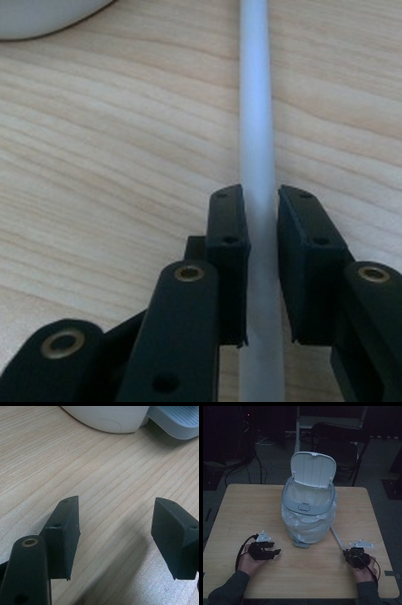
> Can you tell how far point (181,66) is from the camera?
0.156 meters
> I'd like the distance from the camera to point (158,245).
0.123 meters
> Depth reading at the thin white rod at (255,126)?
0.123 meters
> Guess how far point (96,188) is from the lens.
0.134 meters
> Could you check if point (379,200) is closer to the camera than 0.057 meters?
no
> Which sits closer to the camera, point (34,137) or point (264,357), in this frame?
point (264,357)
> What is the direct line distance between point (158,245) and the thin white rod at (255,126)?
0.052 meters
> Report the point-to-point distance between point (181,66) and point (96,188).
0.065 meters
